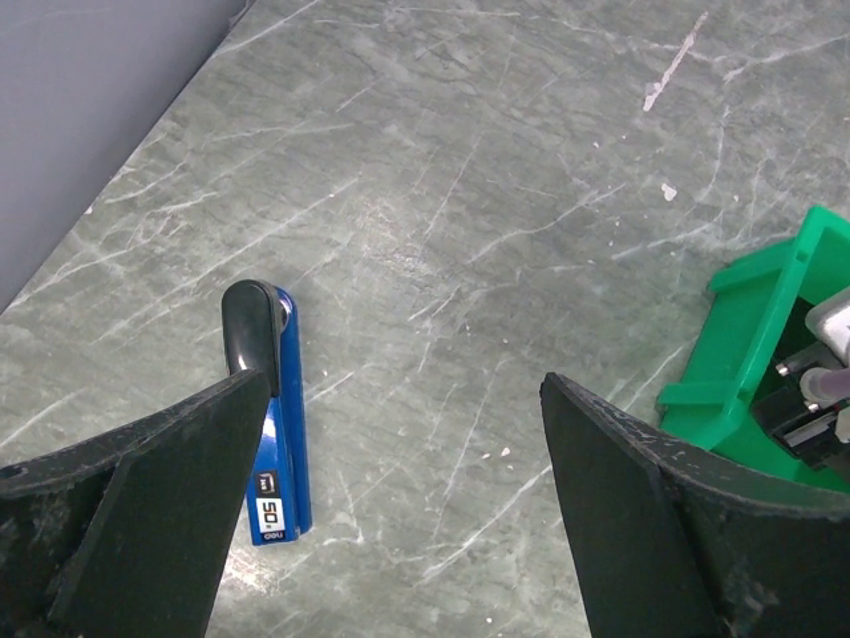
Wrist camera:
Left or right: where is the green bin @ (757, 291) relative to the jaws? Right.
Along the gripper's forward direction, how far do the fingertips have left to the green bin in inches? 5.5 inches.
